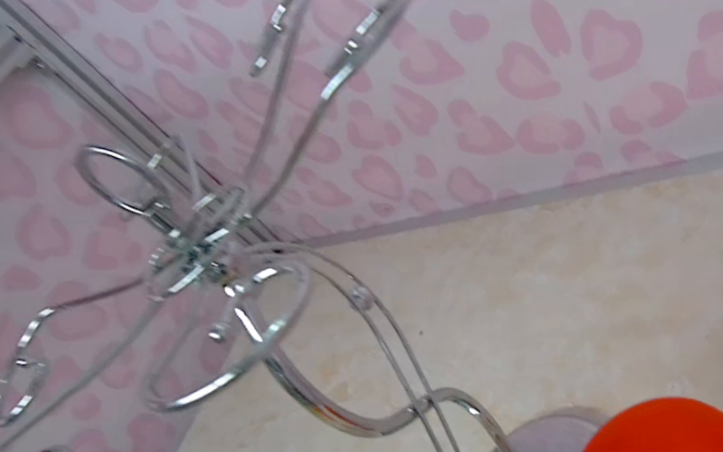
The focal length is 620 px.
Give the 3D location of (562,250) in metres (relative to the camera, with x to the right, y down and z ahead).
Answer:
(0.202, 0.023, 0.592)

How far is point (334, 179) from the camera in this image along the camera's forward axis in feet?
2.845

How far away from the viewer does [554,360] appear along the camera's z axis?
20.23 inches

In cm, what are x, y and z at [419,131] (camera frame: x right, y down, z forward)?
(7.3, -9.8, 72.8)

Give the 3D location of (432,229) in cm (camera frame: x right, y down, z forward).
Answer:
(9.3, 0.7, 77.1)

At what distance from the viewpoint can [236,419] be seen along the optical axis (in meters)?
0.797

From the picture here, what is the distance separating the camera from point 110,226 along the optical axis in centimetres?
92.4

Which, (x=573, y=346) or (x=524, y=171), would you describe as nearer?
(x=573, y=346)

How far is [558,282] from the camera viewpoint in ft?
1.872

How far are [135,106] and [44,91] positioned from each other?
0.098m

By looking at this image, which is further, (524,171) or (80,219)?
(80,219)

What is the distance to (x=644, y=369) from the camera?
44.7 centimetres

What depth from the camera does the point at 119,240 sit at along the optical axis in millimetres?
930

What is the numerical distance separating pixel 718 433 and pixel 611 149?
42.6 cm

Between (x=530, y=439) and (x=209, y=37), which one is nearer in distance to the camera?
(x=530, y=439)

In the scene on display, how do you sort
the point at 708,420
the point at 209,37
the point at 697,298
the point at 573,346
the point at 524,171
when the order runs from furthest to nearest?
the point at 209,37, the point at 524,171, the point at 573,346, the point at 697,298, the point at 708,420

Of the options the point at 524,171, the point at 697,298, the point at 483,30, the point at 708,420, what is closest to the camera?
the point at 708,420

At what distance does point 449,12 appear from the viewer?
597 millimetres

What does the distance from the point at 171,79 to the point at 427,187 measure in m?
0.339

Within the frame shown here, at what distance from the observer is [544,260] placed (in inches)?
23.72

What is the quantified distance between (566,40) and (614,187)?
0.476 feet

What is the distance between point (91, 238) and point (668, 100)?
73.1 centimetres

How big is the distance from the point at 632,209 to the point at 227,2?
1.520 feet
